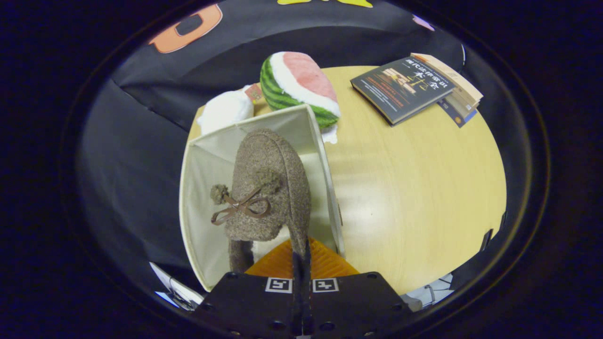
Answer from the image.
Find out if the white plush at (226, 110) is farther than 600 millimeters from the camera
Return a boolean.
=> False
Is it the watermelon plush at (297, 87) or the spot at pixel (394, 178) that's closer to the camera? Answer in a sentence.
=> The nearer to the camera, of the watermelon plush at (297, 87) and the spot at pixel (394, 178), is the watermelon plush at (297, 87).
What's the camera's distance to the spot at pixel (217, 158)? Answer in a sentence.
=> The spot at pixel (217, 158) appears at a camera distance of 249 millimeters.
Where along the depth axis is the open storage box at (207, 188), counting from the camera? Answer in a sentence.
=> In camera coordinates, the open storage box at (207, 188) has a depth of 214 millimeters.
